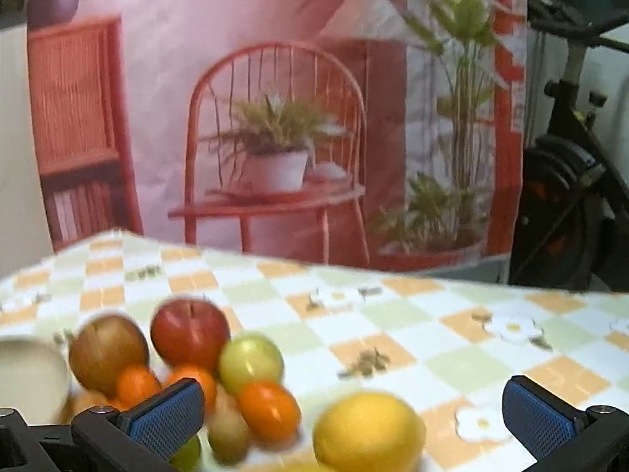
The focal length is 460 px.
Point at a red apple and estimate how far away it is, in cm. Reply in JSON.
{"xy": [188, 330], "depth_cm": 33.1}
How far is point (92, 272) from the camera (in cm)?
57.1
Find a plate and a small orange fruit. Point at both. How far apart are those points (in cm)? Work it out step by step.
Plate: at (3, 376), depth ≈ 32.4 cm
Small orange fruit: at (270, 410), depth ≈ 28.4 cm
Offset across the image ≈ 26.7 cm
Depth offset = 32.4 - 28.4 = 4.0 cm
Total distance = √(offset across the image² + depth offset²) = √(26.7² + 4.0²) = 27.0 cm
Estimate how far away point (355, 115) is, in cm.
107.8
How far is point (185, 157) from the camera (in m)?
0.948
